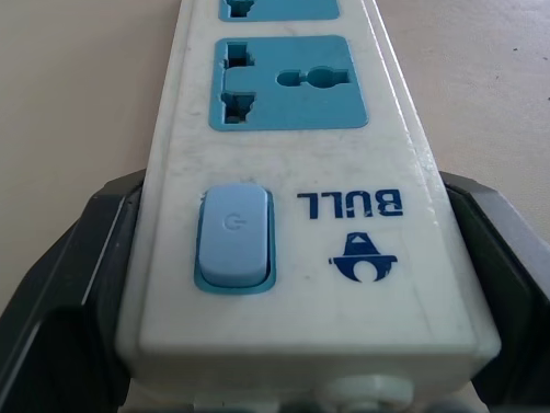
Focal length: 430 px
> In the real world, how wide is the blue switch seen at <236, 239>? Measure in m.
0.013 metres or so.
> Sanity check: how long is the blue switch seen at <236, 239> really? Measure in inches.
It's 0.7 inches long.
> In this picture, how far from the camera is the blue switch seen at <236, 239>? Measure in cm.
Close to 6.8 centimetres.
